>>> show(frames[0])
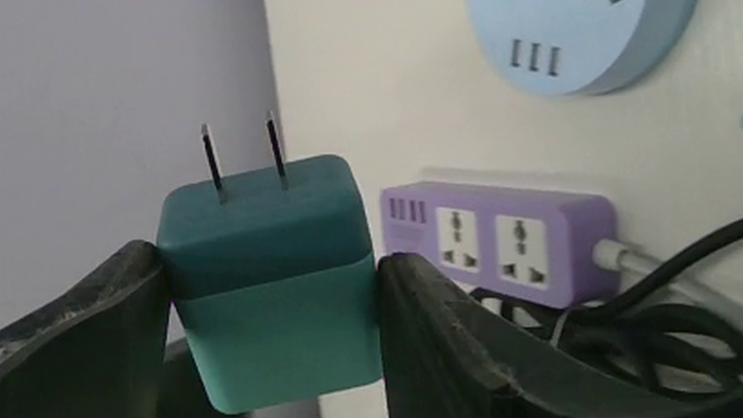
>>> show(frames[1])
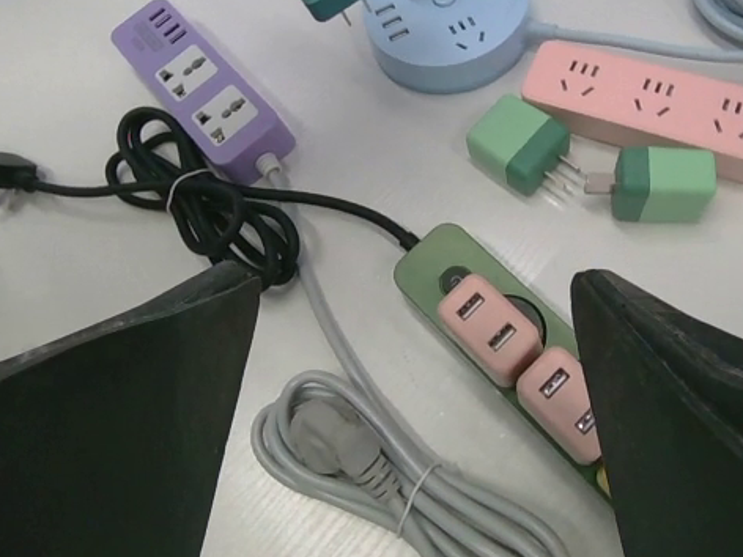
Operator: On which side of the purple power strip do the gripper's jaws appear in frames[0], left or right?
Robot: left
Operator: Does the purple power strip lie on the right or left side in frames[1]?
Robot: left
